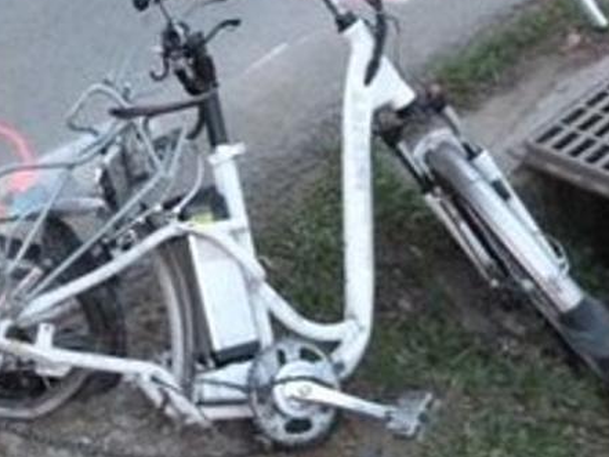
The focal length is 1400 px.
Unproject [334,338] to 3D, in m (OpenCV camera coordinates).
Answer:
(0.07, 0.27, 3.38)

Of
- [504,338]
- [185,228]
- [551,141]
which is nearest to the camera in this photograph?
[185,228]

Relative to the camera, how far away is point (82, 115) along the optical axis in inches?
180

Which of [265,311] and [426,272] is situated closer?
[265,311]

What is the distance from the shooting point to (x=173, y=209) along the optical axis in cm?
313

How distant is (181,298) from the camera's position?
3.24 m

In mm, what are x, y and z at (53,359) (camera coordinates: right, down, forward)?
(-579, 302, 3221)

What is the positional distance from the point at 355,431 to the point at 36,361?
0.78 metres

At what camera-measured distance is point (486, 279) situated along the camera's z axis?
12.3 feet

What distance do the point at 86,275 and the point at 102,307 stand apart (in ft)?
0.46

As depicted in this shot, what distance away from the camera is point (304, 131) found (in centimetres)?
472

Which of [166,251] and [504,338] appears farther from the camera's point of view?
[504,338]

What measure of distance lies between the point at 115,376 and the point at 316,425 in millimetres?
512

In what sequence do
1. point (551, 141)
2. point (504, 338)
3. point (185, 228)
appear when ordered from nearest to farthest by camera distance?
point (185, 228), point (504, 338), point (551, 141)

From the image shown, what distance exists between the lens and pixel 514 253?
3.43 m

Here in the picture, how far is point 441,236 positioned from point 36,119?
149 cm

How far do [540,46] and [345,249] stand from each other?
225 centimetres

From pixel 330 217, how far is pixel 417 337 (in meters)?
0.52

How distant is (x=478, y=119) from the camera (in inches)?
192

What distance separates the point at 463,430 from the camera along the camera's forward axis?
3.42 meters

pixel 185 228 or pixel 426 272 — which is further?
pixel 426 272

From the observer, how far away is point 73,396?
11.2ft

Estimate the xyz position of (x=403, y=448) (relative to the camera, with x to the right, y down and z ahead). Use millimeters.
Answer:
(238, 525, 3348)
